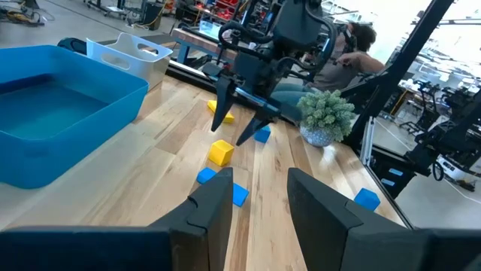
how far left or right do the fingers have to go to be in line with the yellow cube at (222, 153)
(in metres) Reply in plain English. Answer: The side offset from the fingertips to the yellow cube at (222, 153) works out to 0.044 m left.
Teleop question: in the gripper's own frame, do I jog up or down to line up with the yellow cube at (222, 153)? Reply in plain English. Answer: In the tool frame, the vertical direction toward the yellow cube at (222, 153) is down.
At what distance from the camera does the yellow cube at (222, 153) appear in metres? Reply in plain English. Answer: The range from the camera to the yellow cube at (222, 153) is 0.406 m.
